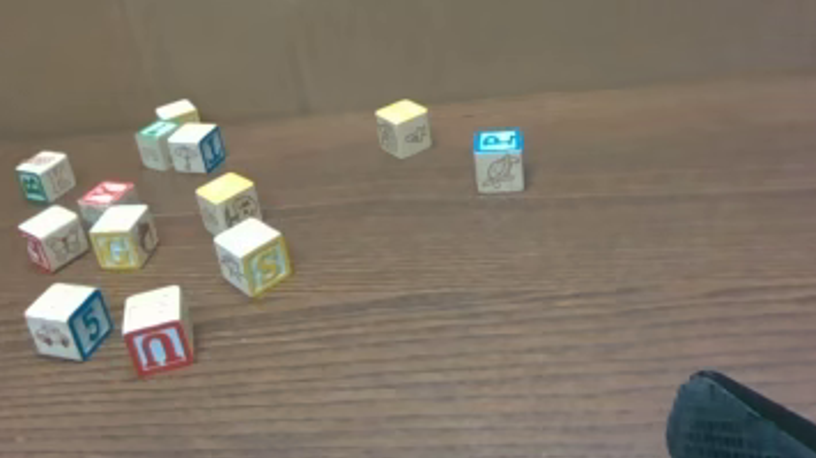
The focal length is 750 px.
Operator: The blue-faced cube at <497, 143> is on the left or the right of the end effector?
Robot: right
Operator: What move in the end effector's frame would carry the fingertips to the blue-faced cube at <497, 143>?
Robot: 0.114 m to the right / 0.133 m down / 0.361 m forward
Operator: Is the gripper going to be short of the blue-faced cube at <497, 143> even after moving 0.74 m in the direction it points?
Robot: no
